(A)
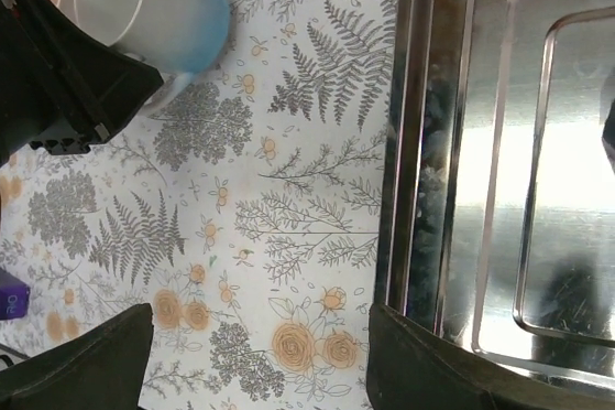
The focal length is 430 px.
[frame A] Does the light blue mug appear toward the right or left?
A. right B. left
B. left
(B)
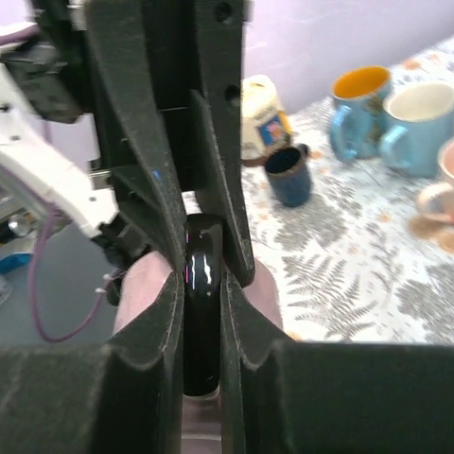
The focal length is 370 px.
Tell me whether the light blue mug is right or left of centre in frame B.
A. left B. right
B. right
